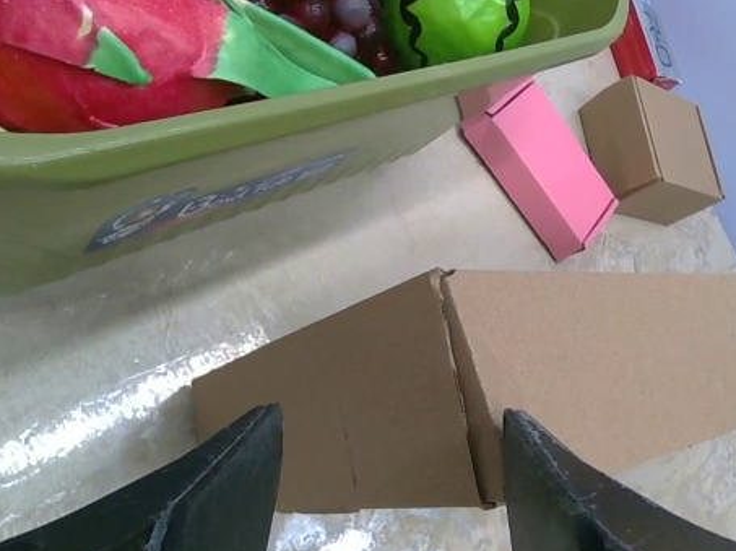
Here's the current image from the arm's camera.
The distance between the lens and the surface at (471, 363) is 16 centimetres.
The estimated depth of the surface at (207, 298) from the camera is 33 centimetres.
The estimated distance from the surface at (575, 442) to the surface at (413, 98) is 12 centimetres.
Measured from the camera, the surface at (205, 104) is 25 centimetres away.
Relative to the surface at (575, 442), the surface at (413, 98) is further back by 5 centimetres.
The camera is separated from the surface at (98, 475) by 27 centimetres.
